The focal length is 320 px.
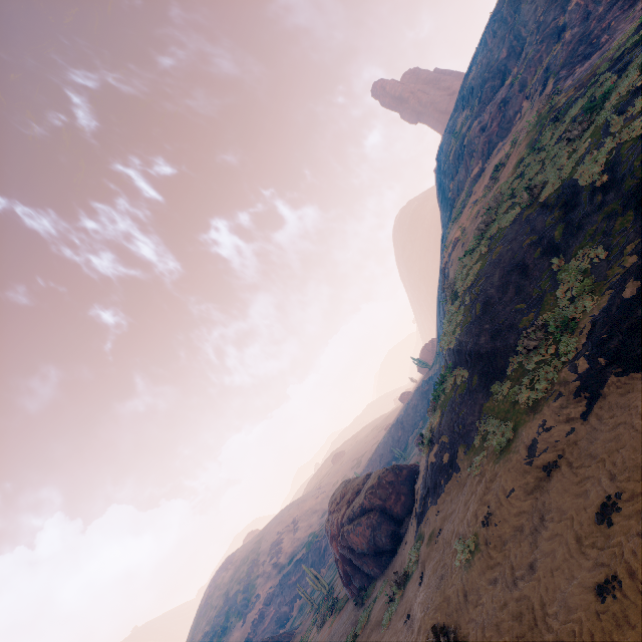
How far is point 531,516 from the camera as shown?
25.9ft

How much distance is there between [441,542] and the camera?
38.3 ft

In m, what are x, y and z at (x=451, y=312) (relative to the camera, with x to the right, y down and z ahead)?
(7.58, -0.49, 18.58)

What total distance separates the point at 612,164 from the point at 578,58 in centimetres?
2049

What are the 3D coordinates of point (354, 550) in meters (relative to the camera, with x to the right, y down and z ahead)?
(2.15, 14.68, 20.56)

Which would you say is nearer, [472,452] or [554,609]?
[554,609]

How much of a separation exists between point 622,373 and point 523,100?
3318cm

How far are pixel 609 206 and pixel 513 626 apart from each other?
12246 millimetres

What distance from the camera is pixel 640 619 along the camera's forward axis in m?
4.43

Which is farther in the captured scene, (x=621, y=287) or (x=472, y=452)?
(x=472, y=452)

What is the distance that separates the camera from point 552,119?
18766mm

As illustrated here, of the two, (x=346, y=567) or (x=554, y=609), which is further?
(x=346, y=567)

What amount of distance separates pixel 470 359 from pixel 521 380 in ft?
11.9

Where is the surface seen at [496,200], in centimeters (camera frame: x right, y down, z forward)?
(1067, -737, 1956)

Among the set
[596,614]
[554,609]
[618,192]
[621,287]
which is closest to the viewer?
[596,614]

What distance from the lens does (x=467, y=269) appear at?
18188mm

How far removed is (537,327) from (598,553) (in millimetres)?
7638

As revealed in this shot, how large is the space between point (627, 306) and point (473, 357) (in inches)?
260

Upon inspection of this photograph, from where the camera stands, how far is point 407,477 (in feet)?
64.3

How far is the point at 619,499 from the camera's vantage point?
5953 millimetres

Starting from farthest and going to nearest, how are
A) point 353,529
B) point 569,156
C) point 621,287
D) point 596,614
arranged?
point 353,529 > point 569,156 > point 621,287 > point 596,614

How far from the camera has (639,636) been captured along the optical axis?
14.1 feet

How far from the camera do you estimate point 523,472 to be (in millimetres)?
8828
